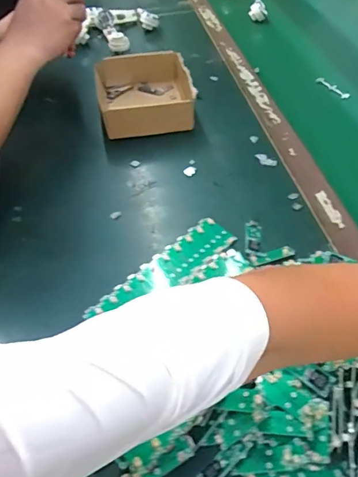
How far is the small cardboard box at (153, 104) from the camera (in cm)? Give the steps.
Edges: (96, 95), (196, 95)
Actual size ≈ 16.3 cm
Size in pixels = 196 − 96 = 100 px
Focal length ≈ 430 px
Distance = focal length × actual size ÷ size in pixels = 430 × 16.3 ÷ 100 = 70.1 cm
